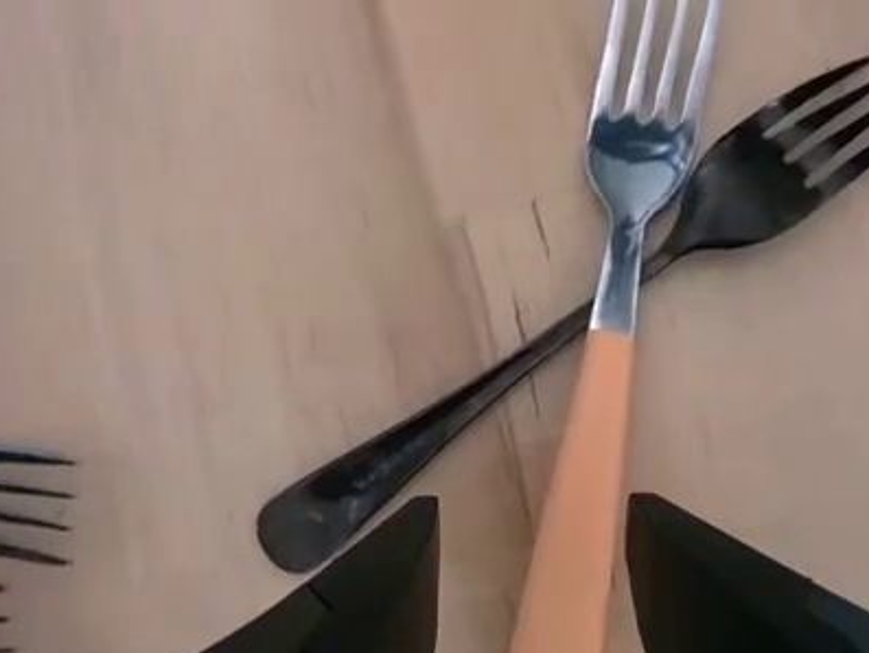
Only counting the approach direction, the orange-handled fork at [594, 417] is forward of the fingertip plane by 1.5 inches.
The distance from the fingertips to the black fork at [535, 356] is 2.1 inches.
Getting the TCP in line with the orange-handled fork at [594, 417] takes 0.6 inches right and 0.0 inches up.
